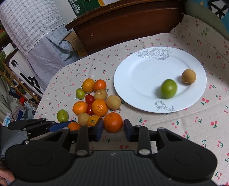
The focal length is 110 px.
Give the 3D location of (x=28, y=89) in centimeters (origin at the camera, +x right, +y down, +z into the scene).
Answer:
(-75.9, -6.6, 72.9)

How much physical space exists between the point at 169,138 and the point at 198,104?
0.119m

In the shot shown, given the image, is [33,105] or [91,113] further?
[33,105]

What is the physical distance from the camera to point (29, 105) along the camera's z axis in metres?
0.960

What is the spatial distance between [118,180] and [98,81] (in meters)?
0.217

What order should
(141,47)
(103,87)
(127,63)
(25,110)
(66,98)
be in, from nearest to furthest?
1. (103,87)
2. (127,63)
3. (66,98)
4. (141,47)
5. (25,110)

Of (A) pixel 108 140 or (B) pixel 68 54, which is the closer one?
(A) pixel 108 140

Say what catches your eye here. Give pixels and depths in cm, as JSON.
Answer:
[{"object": "larger orange", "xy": [113, 122], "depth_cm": 16.1}, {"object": "plate", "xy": [143, 74], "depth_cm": 23.0}]

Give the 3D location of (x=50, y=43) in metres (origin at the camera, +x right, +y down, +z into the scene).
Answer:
(-0.380, -0.323, 0.509)

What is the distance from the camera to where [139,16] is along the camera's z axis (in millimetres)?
300

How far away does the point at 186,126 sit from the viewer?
0.425 ft

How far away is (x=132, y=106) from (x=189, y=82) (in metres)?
0.119

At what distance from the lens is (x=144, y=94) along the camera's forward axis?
7.68 inches

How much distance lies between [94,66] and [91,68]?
0.016 metres

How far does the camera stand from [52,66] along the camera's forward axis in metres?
0.601

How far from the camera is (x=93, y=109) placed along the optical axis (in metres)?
0.193

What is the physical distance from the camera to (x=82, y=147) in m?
0.062

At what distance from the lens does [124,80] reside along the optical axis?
229 millimetres
